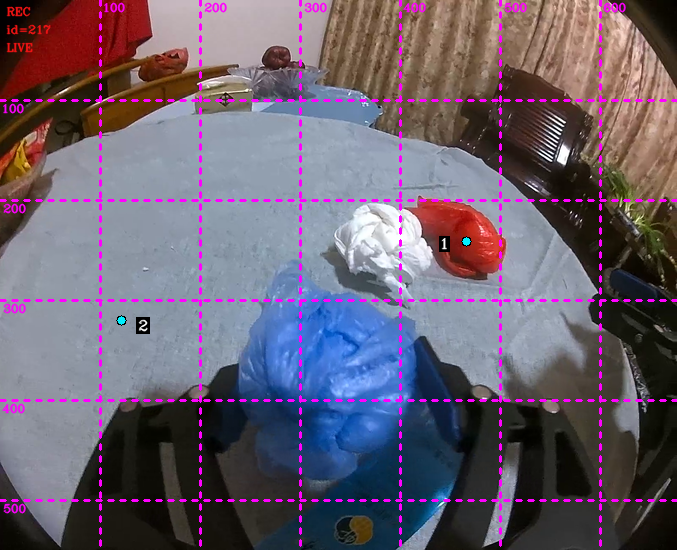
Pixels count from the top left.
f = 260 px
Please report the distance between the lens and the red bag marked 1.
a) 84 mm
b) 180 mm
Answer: b) 180 mm
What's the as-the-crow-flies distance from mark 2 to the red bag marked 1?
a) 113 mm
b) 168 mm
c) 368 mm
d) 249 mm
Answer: d) 249 mm
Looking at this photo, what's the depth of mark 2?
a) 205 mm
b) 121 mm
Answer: b) 121 mm
